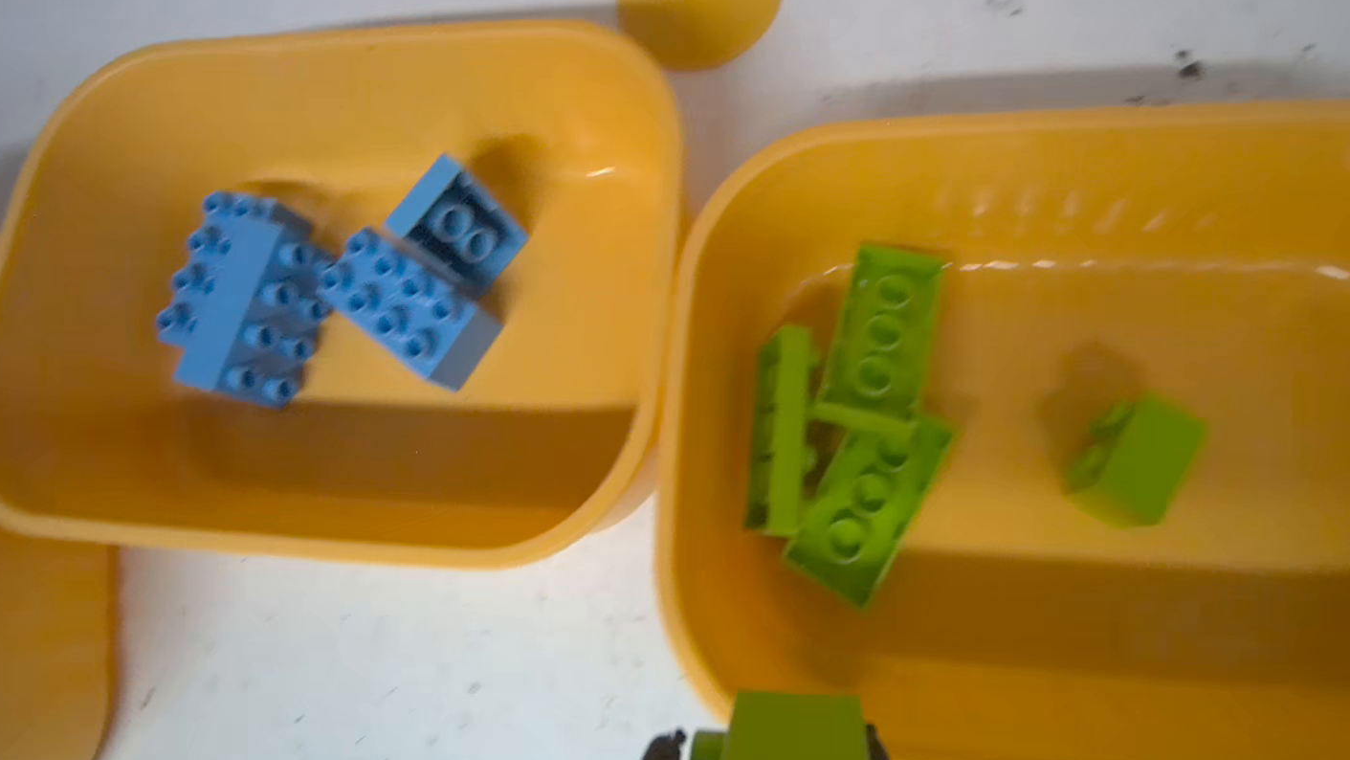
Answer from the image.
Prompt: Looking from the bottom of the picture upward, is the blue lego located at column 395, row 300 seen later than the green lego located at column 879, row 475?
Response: yes

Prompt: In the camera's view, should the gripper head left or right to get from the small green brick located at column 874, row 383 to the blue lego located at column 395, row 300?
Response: left

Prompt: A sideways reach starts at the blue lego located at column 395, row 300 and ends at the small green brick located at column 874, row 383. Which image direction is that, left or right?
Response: right

